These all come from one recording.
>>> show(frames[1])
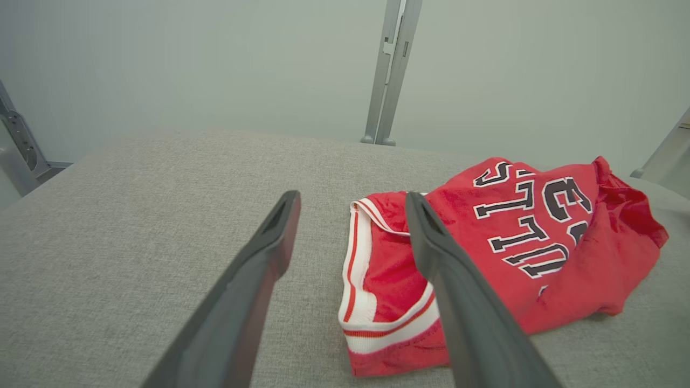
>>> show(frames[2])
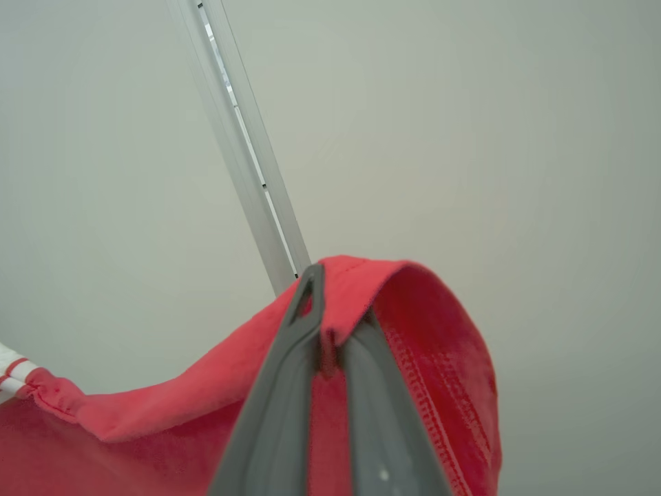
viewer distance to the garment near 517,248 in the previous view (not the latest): 224 mm
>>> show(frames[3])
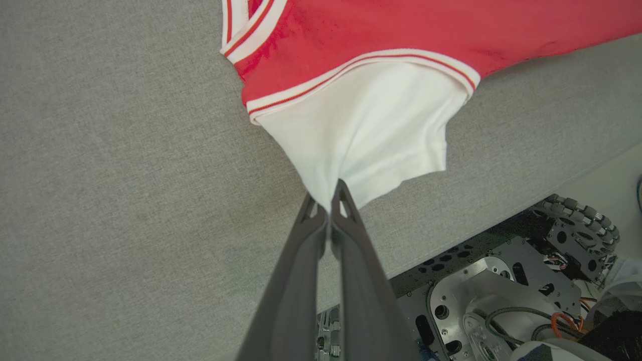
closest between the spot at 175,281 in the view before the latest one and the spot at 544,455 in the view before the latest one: the spot at 544,455 in the view before the latest one
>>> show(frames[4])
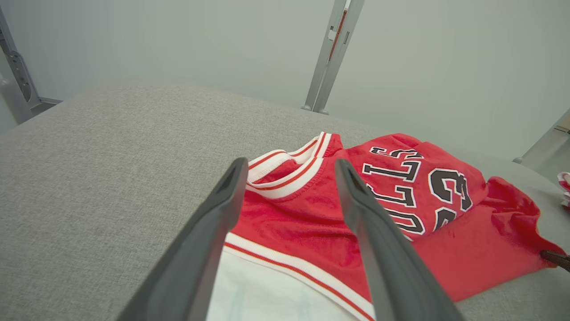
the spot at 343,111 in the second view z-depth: 454 mm
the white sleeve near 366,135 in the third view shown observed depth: 136 mm
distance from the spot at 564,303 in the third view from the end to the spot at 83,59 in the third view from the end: 836 mm
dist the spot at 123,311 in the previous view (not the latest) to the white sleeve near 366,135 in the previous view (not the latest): 249 mm
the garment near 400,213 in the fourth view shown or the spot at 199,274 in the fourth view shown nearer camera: the spot at 199,274 in the fourth view shown
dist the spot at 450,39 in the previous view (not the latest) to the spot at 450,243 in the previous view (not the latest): 193 mm
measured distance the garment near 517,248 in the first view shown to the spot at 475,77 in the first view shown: 625 mm
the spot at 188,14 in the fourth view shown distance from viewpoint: 630 mm
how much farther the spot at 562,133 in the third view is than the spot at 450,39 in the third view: 75 mm
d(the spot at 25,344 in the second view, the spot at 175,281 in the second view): 562 mm
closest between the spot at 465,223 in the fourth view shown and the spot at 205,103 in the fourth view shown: the spot at 465,223 in the fourth view shown
